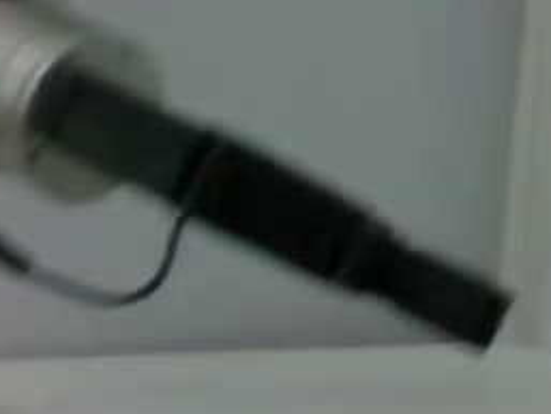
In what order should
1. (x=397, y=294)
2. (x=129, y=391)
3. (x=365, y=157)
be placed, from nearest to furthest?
(x=397, y=294) → (x=129, y=391) → (x=365, y=157)

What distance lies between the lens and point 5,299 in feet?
2.443

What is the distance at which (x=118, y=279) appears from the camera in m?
0.771

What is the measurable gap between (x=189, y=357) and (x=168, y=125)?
444 mm

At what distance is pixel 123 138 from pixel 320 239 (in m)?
0.061

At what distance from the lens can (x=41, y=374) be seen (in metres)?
0.723

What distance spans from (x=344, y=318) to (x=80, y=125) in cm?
49.4

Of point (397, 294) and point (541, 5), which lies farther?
point (541, 5)

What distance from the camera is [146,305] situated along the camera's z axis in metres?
0.783

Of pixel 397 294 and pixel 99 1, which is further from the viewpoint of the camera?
pixel 99 1

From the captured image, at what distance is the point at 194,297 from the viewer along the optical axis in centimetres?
79.4

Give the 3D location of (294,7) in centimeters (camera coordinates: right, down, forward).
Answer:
(1.2, -11.9, 77.4)

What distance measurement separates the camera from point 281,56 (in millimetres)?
779

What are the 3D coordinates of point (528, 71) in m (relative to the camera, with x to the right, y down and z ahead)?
(0.166, -0.089, 0.843)

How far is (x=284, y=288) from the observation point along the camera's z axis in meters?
0.817

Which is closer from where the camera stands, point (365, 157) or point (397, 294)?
point (397, 294)

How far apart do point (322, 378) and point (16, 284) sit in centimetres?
18.3

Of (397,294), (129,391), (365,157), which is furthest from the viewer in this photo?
(365,157)

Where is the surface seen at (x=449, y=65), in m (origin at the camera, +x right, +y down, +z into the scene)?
(0.111, -0.091, 0.826)

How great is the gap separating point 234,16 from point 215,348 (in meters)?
0.205

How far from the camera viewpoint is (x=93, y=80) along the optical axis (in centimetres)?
36.9

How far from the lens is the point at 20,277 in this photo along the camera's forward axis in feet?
2.445

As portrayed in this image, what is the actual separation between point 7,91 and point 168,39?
38.3cm
